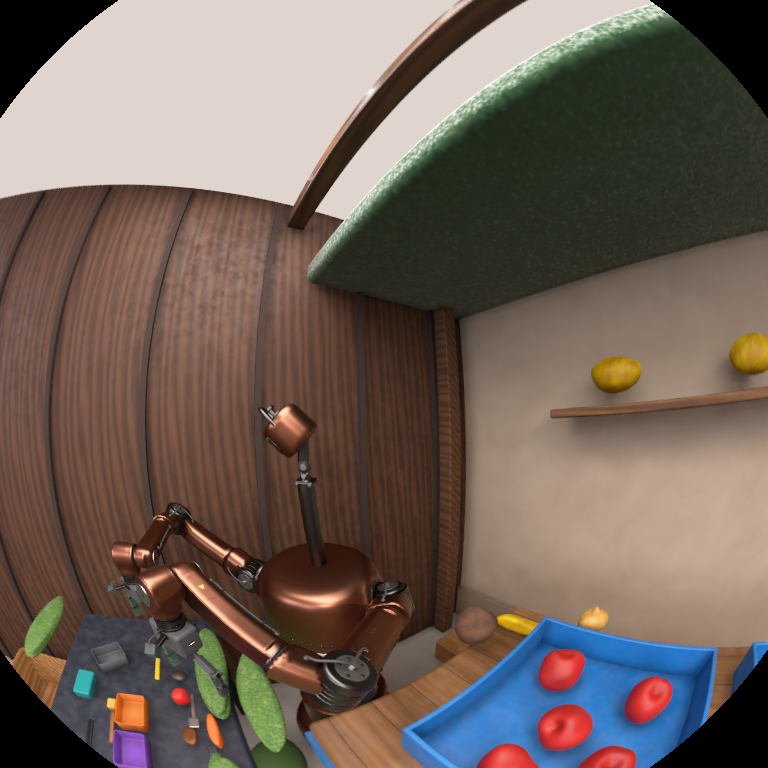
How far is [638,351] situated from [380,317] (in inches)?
55.90

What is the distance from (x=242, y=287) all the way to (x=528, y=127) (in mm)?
1287

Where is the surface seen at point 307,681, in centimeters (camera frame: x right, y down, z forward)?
(-11.9, 46.2, 24.8)

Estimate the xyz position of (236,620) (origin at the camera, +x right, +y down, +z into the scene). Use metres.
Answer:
(-0.247, 0.396, 0.306)

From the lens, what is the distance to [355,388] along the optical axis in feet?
4.785

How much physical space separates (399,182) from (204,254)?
975 mm

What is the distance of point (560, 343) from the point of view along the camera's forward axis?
1.339 metres

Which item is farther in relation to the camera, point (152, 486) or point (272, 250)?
point (272, 250)

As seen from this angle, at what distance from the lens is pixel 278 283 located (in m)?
1.273

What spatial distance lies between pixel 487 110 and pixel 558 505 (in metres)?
1.748

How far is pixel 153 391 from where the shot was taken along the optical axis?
906mm

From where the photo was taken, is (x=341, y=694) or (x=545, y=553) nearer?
(x=341, y=694)

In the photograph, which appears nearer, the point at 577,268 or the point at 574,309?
the point at 577,268

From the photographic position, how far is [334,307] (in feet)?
4.715

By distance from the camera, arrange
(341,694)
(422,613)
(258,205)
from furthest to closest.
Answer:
(422,613) → (258,205) → (341,694)

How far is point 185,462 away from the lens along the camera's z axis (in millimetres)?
954

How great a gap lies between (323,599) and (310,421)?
0.485 meters

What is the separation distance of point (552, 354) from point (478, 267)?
2.135 ft

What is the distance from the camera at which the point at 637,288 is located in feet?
3.073

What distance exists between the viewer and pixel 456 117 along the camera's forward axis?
1.587 feet

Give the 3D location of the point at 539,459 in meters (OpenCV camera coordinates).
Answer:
(0.896, 0.435, 1.412)

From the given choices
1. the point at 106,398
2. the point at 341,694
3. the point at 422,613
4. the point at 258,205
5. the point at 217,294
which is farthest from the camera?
the point at 422,613

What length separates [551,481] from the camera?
132.8cm
